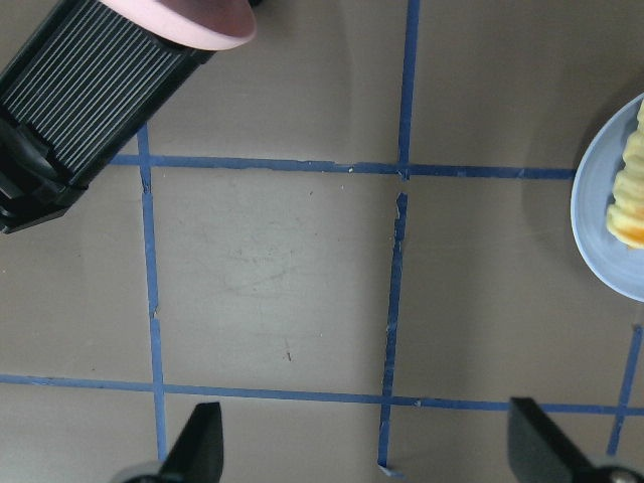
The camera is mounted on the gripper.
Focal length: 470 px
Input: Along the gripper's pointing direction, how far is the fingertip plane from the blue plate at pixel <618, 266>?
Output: The blue plate at pixel <618, 266> is 27.5 centimeters ahead.
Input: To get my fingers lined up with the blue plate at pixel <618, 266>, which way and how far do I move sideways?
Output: 25.7 centimeters right.
